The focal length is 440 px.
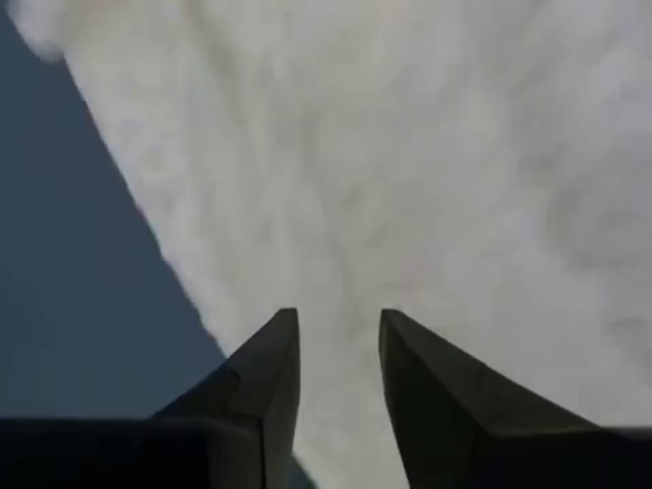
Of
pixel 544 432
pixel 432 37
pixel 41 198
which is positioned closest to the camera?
pixel 544 432

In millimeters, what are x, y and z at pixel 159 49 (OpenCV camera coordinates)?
(-65, -76, 166)

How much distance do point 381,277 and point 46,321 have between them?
0.633 feet

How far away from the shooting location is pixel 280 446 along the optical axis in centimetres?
7.0

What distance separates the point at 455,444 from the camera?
0.065 meters

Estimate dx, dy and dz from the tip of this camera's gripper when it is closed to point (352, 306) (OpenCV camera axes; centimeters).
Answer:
(0.7, 0.5, 6.3)

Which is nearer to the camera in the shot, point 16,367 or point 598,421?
point 598,421

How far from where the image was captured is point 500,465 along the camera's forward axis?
0.054 meters

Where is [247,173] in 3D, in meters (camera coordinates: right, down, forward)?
(-0.031, -0.028, 0.173)

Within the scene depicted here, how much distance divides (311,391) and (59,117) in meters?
0.165

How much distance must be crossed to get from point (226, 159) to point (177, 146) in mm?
23

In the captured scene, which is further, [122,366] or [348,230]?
[122,366]

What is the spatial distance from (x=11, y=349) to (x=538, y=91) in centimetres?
30.1

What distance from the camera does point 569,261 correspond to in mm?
145

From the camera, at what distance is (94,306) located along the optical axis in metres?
0.222

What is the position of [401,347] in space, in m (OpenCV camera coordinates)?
(0.014, 0.020, 0.086)

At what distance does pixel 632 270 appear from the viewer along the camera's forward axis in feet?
0.459

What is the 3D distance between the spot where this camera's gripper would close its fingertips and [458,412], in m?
0.049

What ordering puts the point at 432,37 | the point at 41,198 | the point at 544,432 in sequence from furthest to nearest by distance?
the point at 41,198 → the point at 432,37 → the point at 544,432

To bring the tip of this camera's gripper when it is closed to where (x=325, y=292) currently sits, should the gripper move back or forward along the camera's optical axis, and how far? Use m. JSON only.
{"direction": "forward", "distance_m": 0.065}

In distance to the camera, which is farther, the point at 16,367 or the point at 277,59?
the point at 16,367

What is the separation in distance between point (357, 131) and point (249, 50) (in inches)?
1.93

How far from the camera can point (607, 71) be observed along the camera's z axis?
5.11 inches

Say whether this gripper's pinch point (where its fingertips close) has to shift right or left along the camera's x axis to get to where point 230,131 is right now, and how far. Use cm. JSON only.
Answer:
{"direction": "left", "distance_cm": 4.1}

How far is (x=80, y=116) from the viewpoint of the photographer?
185 mm

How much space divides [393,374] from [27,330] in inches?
9.54

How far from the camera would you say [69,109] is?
186mm
